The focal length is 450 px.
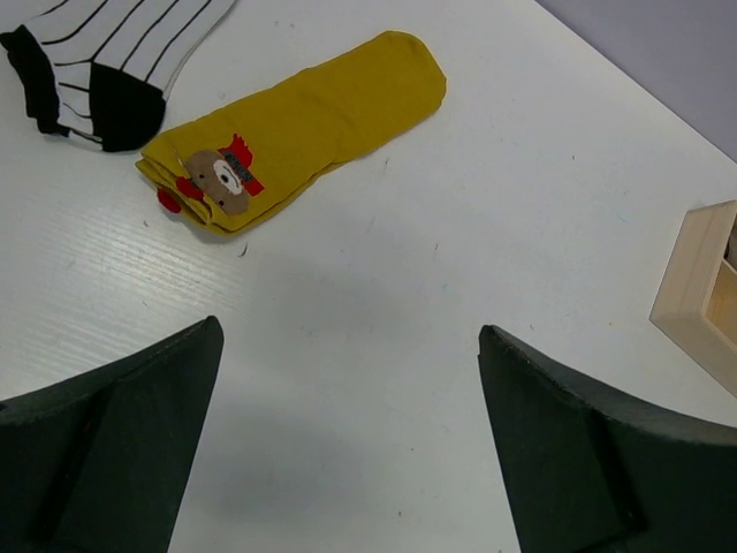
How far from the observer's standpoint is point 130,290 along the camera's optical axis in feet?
1.007

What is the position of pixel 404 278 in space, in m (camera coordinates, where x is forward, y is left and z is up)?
(0.388, -0.033, 0.001)

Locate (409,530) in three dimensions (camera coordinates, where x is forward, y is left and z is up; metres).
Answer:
(0.364, -0.035, -0.204)

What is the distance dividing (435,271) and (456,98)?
0.564 ft

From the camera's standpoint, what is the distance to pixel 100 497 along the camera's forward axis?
0.275 feet

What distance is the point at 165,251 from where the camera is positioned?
0.318 m

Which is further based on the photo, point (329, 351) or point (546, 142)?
point (546, 142)

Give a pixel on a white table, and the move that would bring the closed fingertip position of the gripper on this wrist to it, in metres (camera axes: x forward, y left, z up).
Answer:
(484, 196), offset (0.282, -0.118, 0.097)

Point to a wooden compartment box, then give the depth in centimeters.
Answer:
(694, 289), 47.6 centimeters

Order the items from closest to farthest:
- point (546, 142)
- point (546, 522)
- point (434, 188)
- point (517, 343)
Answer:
1. point (546, 522)
2. point (517, 343)
3. point (434, 188)
4. point (546, 142)

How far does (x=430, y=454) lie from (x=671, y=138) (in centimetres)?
48.9

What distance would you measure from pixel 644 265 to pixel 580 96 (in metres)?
0.203

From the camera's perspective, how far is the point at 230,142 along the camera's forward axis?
0.334 m

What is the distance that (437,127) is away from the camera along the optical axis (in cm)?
42.0

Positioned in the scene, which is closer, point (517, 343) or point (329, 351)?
point (517, 343)

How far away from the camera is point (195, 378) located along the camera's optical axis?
12.8 cm

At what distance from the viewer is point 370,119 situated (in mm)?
384

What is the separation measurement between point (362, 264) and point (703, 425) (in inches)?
12.22

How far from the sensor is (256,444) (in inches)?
12.86

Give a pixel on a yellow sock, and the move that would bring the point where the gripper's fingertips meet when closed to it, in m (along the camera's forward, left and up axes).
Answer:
(312, 121), offset (0.211, 0.037, 0.144)
